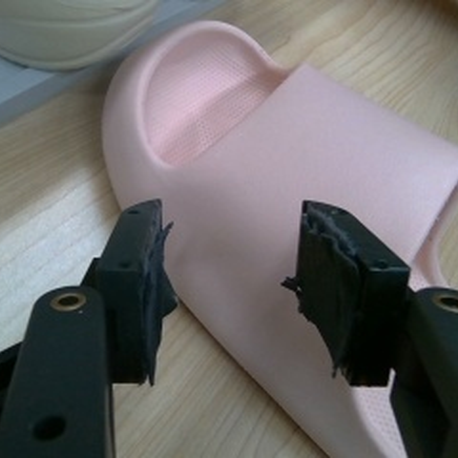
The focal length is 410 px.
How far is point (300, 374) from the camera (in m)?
0.143
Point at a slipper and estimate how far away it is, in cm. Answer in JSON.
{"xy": [239, 138], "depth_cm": 13.8}
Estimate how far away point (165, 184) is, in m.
0.146
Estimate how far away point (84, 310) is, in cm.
7.1
